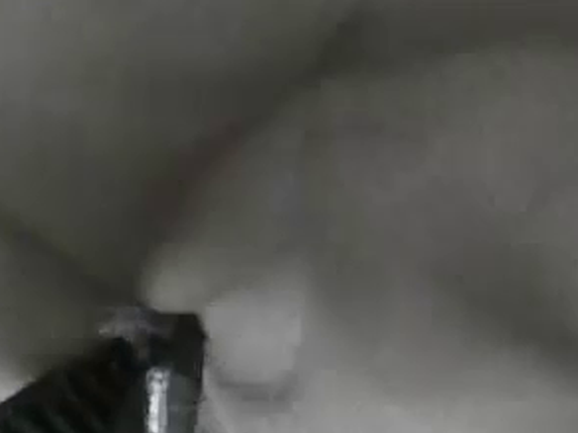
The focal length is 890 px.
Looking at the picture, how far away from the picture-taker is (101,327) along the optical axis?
0.126 m

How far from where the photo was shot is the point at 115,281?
0.126 m

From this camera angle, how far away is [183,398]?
0.396 feet

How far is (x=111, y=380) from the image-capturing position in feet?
0.379
